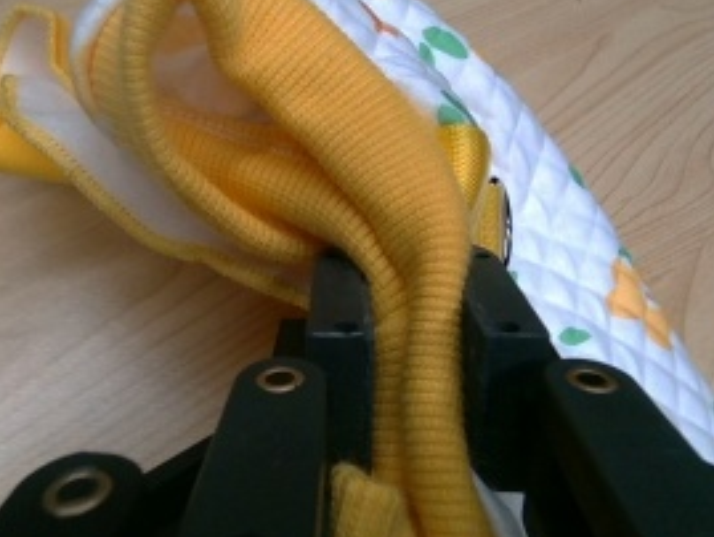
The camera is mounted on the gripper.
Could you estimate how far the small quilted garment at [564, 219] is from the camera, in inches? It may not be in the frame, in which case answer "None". 5.3
